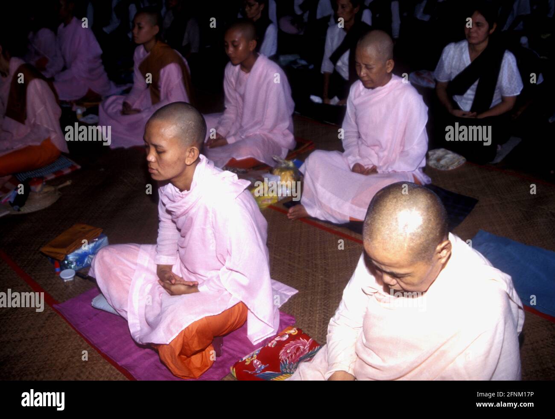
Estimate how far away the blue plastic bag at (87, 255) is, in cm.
369.3
